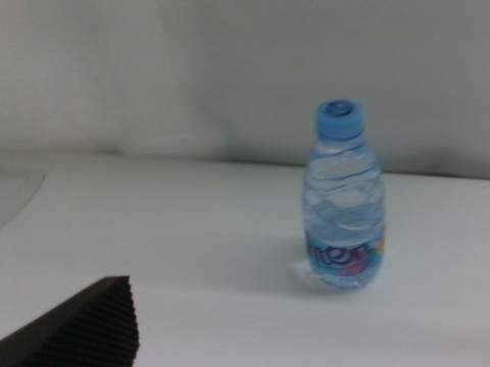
distance from camera to the blue cap located at [341, 114] (inches): 12
L/R of the blue cap located at [341, 114] w.r.t. gripper: right
